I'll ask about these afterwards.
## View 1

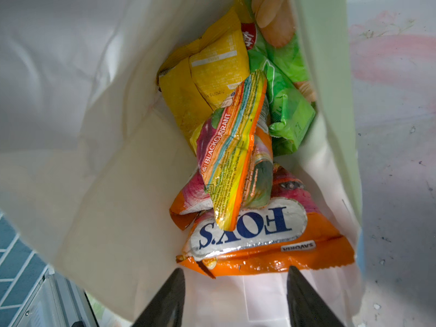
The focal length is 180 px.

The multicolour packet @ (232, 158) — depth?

Roughly 12.2 centimetres.

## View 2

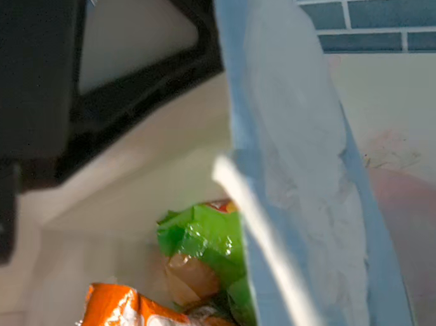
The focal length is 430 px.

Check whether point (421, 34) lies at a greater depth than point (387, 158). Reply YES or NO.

YES

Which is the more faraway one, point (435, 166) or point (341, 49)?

It's point (341, 49).

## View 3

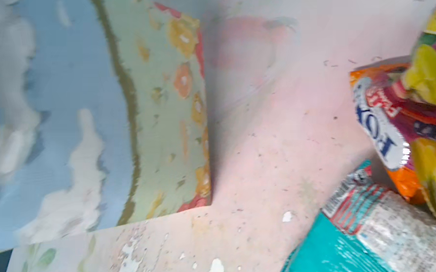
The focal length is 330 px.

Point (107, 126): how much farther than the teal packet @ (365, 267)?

Roughly 3.7 centimetres farther from the camera.

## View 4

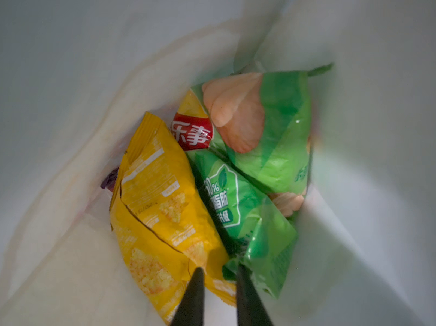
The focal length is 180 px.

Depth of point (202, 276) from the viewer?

It's roughly 8.3 centimetres from the lens.

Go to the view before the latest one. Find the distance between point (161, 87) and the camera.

Approximately 32.0 centimetres.

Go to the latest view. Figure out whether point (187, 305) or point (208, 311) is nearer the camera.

Point (187, 305) is closer to the camera.

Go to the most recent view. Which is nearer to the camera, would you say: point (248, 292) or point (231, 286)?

Closer: point (248, 292)

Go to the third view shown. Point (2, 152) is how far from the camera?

It's 21.8 centimetres away.

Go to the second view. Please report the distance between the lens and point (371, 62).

55.0 centimetres, roughly.

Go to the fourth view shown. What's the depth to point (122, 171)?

Maybe 15.3 centimetres.

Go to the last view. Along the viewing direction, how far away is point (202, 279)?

Maybe 8.2 centimetres.

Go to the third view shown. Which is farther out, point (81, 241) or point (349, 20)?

Point (81, 241) lies farther out.

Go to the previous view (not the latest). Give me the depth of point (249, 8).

Looks like 45.1 centimetres.

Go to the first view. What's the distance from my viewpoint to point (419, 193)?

It's 16.2 centimetres away.

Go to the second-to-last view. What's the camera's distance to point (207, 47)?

That's 48.5 centimetres.

